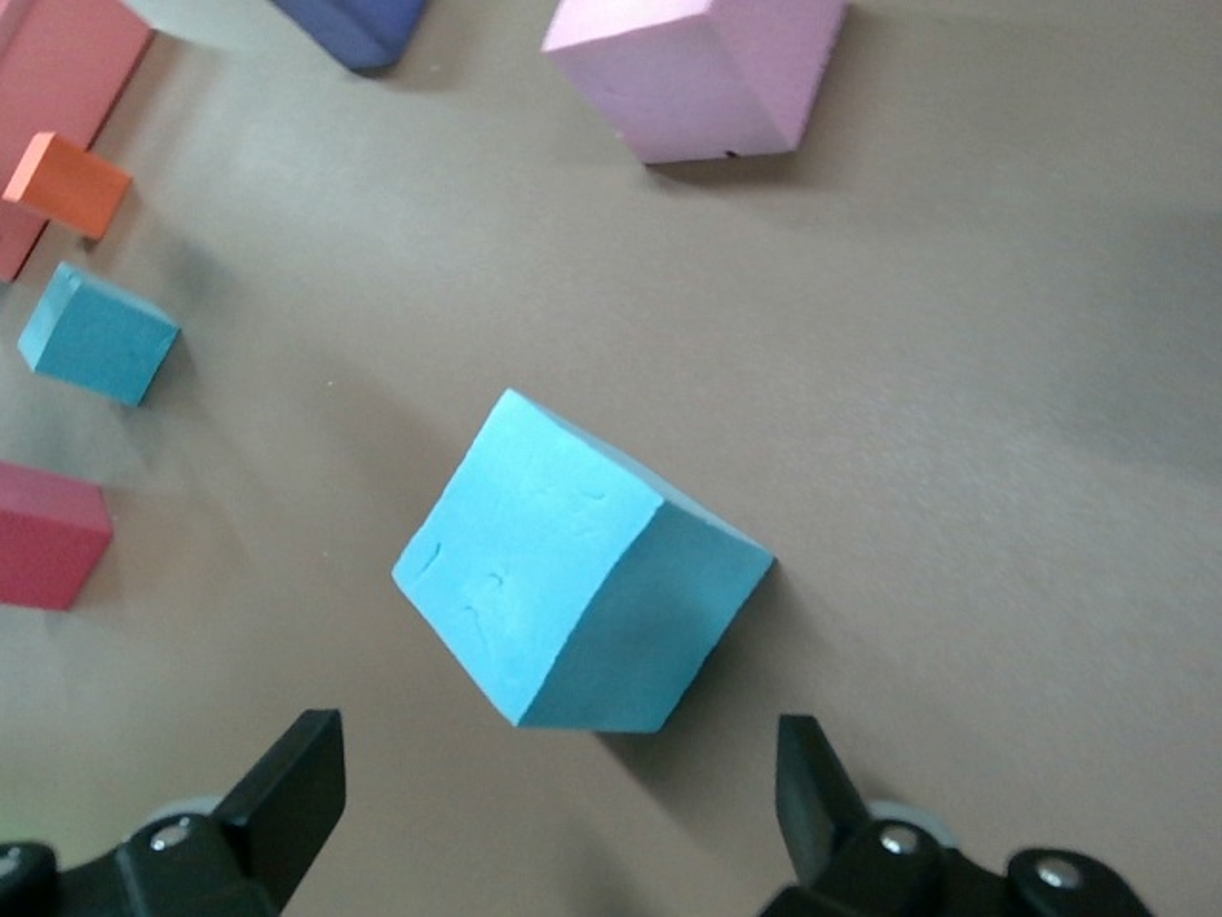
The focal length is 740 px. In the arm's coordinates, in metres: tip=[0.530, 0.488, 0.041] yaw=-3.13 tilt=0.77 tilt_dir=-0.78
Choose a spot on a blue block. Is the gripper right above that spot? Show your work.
Blue block: at (579, 583)
Going straight down, the gripper lands at: (681, 737)
Offset right in the picture ≈ 0.009 m, ignoring height (the point only appears left of the landing spot because of the viewpoint)
Offset up in the picture ≈ 0.031 m
Picture right, in the arm's axes = (cos(yaw), sin(yaw)) = (cos(-3.13), sin(-3.13)) = (-1.000, -0.012)
Picture up, in the arm's axes = (-sin(yaw), cos(yaw)) = (0.012, -1.000)
Move = offset right × picture right + offset up × picture up = 0.009 × (-1.000, -0.012) + 0.031 × (0.012, -1.000) = (-0.009, -0.031) m
New position = tip + move = (0.530, 0.488) + (-0.009, -0.031) = (0.521, 0.457) m
Distance to move = √((-0.009)² + (-0.031)²) = 0.032 m
Lined up (within 0.02 m)? 0.032 ≥ 0.02, so no
